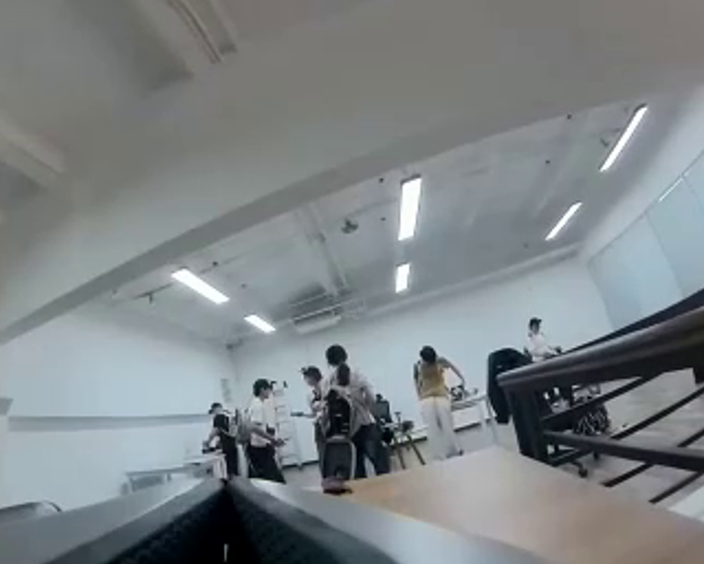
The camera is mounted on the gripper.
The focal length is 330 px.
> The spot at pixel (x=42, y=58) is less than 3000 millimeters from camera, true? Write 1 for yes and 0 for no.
1
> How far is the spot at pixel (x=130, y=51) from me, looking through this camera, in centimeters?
It's 175.1 centimeters away.
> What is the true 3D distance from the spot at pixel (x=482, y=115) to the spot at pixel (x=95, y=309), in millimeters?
approx 4487 millimeters
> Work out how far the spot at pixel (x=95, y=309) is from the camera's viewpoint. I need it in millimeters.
3429 millimeters from the camera.
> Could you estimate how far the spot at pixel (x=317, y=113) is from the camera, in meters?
About 1.861 meters from the camera.
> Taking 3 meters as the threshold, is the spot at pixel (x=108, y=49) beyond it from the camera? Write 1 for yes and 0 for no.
0
